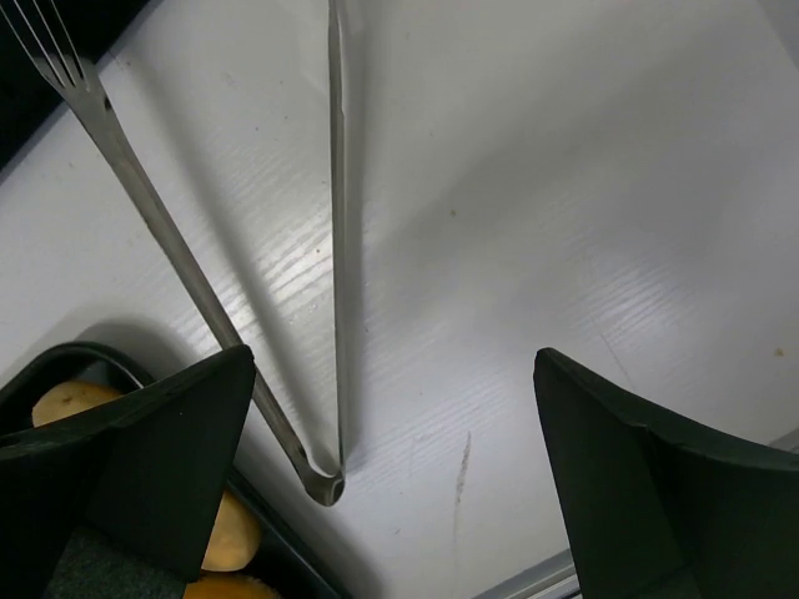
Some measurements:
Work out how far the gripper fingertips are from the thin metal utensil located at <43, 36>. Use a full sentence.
Distance from the claw tips to the thin metal utensil located at <43, 36> is estimated at 213 millimeters.
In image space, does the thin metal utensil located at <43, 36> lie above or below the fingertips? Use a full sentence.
In the photo, the thin metal utensil located at <43, 36> is above the fingertips.
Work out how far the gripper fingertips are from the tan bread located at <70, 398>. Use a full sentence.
Distance from the claw tips to the tan bread located at <70, 398> is estimated at 178 millimeters.
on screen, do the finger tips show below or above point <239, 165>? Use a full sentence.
In the photo, the finger tips are below point <239, 165>.
